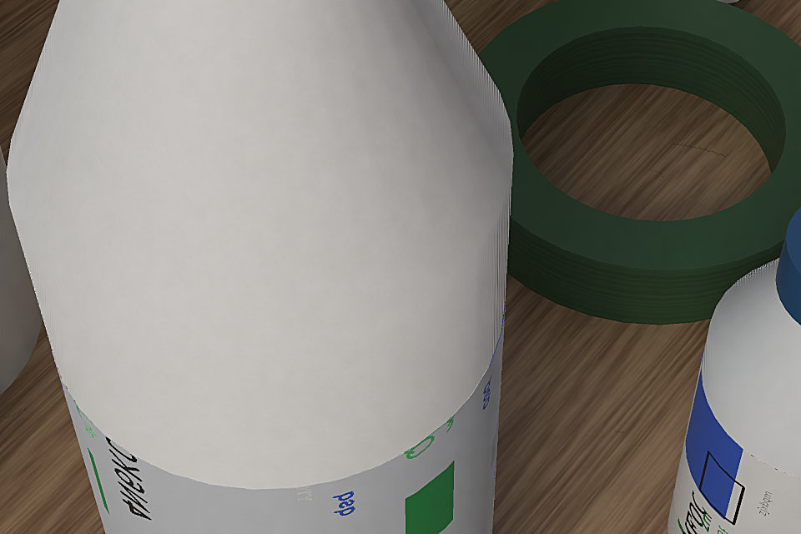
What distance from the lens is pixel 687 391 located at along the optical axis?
451 millimetres

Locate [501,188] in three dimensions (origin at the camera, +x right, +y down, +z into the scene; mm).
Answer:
(15, -12, 248)

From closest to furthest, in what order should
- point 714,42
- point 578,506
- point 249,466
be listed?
point 249,466 → point 578,506 → point 714,42

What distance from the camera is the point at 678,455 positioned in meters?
0.439

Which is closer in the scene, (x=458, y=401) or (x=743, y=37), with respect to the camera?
(x=458, y=401)

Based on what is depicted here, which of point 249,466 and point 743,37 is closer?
point 249,466

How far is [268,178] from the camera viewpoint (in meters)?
0.220

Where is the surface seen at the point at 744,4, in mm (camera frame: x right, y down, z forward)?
(111, -84, 545)

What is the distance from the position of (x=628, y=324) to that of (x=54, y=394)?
15.7cm

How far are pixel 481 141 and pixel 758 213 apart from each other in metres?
0.232

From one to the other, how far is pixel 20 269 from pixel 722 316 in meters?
0.188

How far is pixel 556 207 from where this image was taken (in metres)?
0.461

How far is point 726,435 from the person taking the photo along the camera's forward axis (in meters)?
0.363

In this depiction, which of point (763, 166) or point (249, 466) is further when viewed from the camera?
point (763, 166)

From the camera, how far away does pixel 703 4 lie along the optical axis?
510 mm

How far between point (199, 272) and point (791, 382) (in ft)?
0.524

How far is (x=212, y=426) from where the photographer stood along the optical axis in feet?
0.812

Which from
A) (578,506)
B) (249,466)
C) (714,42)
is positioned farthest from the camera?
(714,42)

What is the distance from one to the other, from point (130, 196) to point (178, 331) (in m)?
0.020

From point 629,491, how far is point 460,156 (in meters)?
0.214

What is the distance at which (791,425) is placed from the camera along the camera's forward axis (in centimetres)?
34.7

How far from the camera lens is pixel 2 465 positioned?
1.443 ft

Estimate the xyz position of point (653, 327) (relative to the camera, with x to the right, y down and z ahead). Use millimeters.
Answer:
(69, 17, 465)
